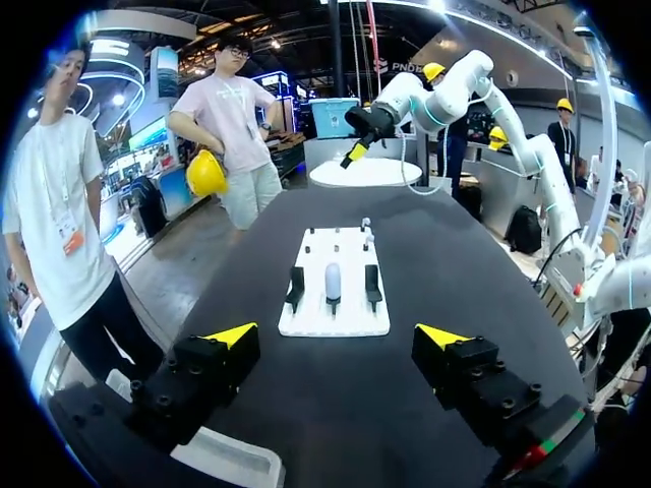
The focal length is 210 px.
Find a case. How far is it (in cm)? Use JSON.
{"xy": [333, 280], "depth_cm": 29.3}
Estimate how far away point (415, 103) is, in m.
0.459
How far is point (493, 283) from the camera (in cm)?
31.7
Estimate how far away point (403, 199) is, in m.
0.677
